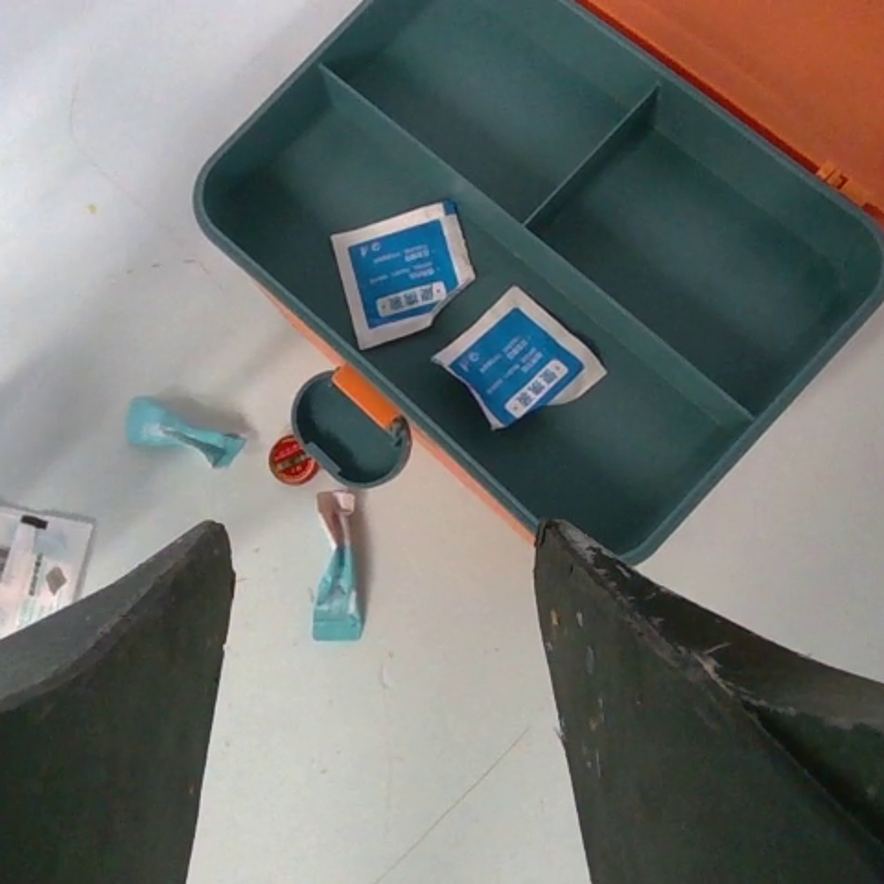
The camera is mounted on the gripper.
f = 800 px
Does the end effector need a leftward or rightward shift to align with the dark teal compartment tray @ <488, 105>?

Right.

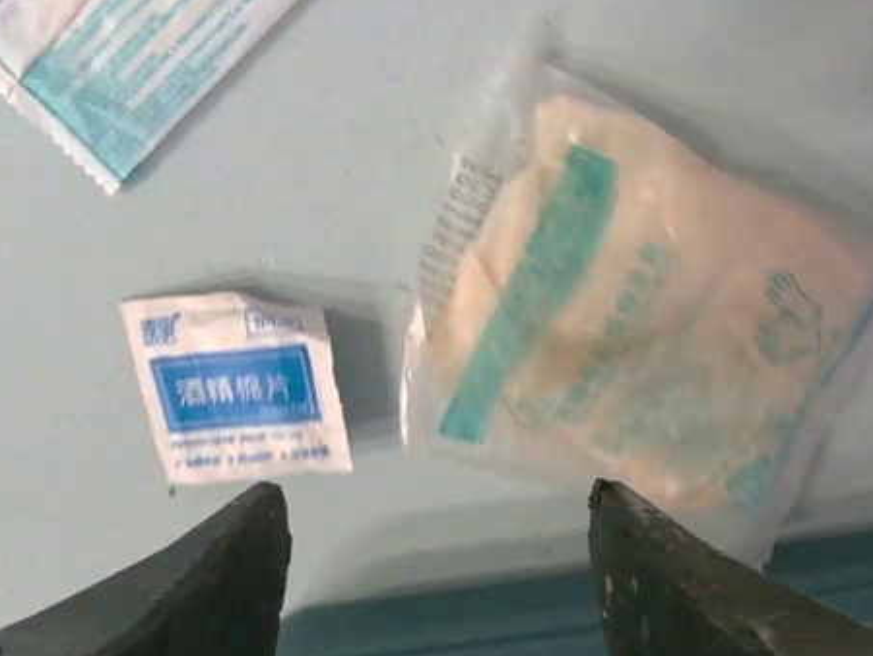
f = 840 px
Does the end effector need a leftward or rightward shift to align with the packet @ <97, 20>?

Left.

